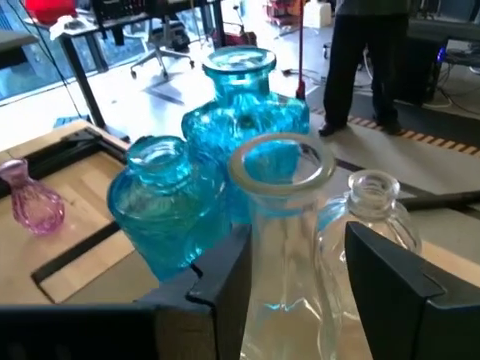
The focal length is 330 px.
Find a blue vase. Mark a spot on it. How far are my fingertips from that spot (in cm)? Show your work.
Where the fingertips would meet: at (300, 235), depth: about 10.9 cm
Blue vase: at (166, 193), depth: about 17.1 cm
Forward = object depth - fingertip depth = 17.1 - 10.9 = 6.2 cm
Right of the fingertips: about -6.5 cm
Down from the fingertips: about -1.1 cm
Total distance = sqrt(forward^2 + right^2 + down^2) = sqrt(6.2^2 + (-6.5)^2 + (-1.1)^2) = 9.0 cm
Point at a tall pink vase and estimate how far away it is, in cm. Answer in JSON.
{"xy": [37, 201], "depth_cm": 44.8}
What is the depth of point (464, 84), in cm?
281.0
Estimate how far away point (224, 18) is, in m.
3.306
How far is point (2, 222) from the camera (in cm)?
50.0
